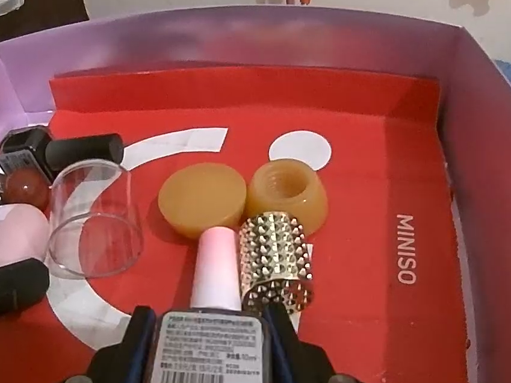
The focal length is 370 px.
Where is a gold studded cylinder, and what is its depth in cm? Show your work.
Location: (274, 259)
Opposite edges: (240, 264), (309, 261)
Span in pixels = √((309 - 240)² + (264 - 261)²) = 69 px
Real span ≈ 2.5 cm
Distance = focal length × real span / span in pixels = 370 × 2.5 / 69 = 13.4 cm
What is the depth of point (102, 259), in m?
0.158
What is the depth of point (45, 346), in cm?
13.6
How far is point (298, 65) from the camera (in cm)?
18.8
